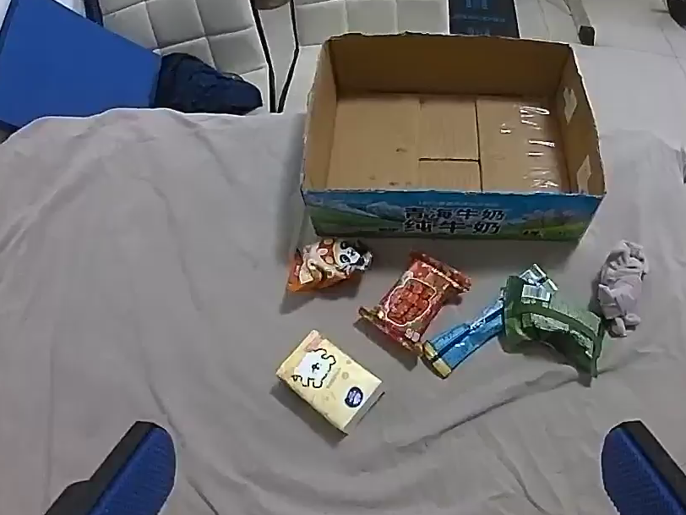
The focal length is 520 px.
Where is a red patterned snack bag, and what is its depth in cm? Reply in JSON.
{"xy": [414, 304], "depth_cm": 55.4}
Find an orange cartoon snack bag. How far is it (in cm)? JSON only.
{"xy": [323, 267], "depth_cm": 55.9}
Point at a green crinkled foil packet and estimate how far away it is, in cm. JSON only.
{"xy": [553, 321], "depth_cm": 51.8}
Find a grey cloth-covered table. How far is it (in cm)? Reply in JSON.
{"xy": [89, 289], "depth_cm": 58.9}
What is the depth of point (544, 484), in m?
0.472
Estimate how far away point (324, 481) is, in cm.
48.4
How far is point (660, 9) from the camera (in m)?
1.973
